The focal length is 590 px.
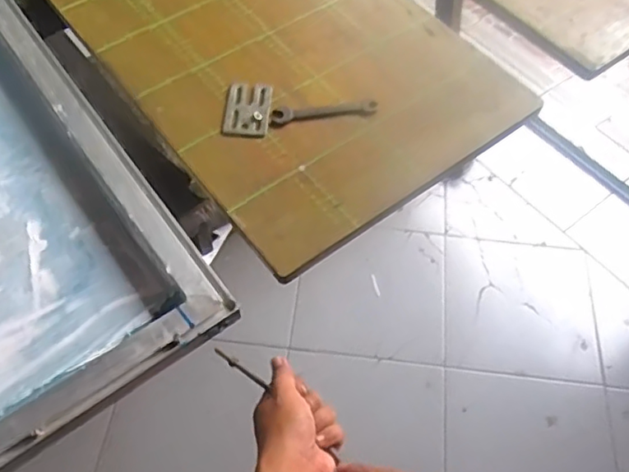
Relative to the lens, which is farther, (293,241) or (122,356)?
(293,241)

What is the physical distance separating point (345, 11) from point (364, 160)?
237mm

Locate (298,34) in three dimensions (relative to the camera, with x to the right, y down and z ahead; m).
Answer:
(-0.020, -0.258, 0.753)

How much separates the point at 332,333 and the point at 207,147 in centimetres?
96.6

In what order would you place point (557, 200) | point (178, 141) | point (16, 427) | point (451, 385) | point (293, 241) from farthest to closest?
point (557, 200) → point (451, 385) → point (178, 141) → point (293, 241) → point (16, 427)

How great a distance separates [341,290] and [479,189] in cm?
55.8

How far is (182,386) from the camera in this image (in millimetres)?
1519

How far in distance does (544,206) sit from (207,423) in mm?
1144

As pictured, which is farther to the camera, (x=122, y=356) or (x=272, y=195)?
(x=272, y=195)

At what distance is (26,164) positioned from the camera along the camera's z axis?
0.613 m

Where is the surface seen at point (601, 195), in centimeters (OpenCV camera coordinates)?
(87.3, -12.4, 178.3)

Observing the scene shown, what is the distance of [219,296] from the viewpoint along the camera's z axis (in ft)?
1.768

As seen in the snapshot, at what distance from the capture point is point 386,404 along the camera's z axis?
150.2 cm

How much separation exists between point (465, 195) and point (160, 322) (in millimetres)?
1386

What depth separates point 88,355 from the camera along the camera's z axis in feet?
1.727

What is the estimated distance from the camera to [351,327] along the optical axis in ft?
5.040

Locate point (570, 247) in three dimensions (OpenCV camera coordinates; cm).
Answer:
(72.1, 3.1, 165.5)

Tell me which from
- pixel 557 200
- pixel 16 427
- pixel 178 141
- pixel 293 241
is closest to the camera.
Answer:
pixel 16 427

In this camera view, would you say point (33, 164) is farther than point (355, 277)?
No

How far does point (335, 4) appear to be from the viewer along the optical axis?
30.59 inches

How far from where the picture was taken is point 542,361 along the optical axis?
5.034 feet

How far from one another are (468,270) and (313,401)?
1211mm

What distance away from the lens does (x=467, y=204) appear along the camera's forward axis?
1.747 m
